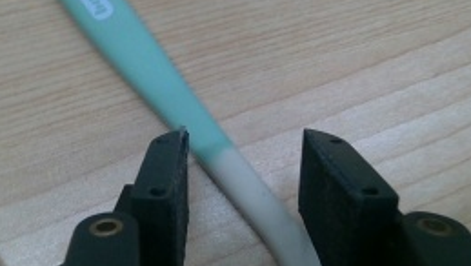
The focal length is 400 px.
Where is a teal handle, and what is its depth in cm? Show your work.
Location: (106, 17)
Edges: (110, 62), (148, 31)
Span in the image = √((148 − 110)² + (62 − 31)²) = 49 px
Actual span ≈ 1.6 cm
Depth = focal length × actual span / span in the image = 400 × 1.6 / 49 = 13.1 cm
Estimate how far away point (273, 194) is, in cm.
11.6
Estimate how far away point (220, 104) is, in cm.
12.8
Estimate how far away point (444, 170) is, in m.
0.120
